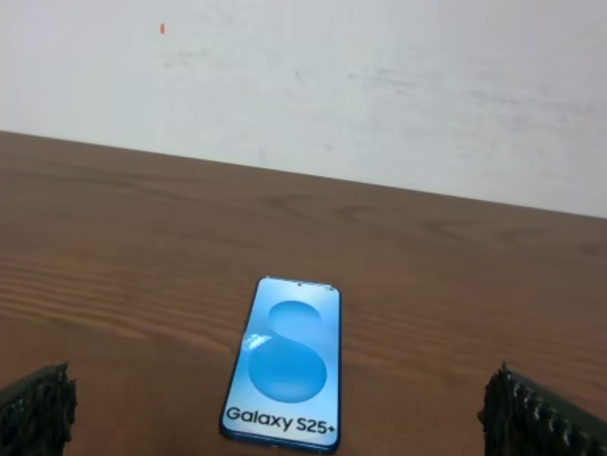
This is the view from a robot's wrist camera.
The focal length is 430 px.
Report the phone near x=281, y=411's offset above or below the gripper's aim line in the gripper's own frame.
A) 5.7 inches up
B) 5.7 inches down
B
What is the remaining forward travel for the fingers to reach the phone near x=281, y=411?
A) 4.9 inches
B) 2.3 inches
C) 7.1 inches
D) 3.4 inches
A
